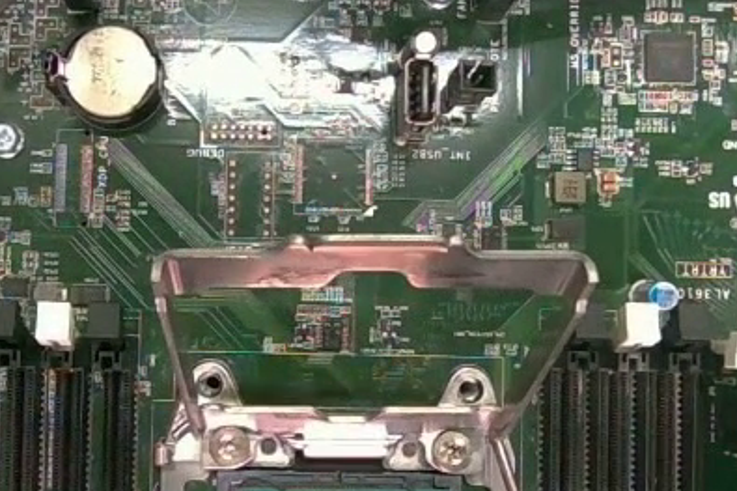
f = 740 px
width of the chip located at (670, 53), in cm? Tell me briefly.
Maybe 1.1 cm.
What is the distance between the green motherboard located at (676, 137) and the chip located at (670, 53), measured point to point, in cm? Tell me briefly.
Close to 1.9 cm.
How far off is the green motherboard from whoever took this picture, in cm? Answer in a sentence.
It's roughly 16.3 cm from the lens.
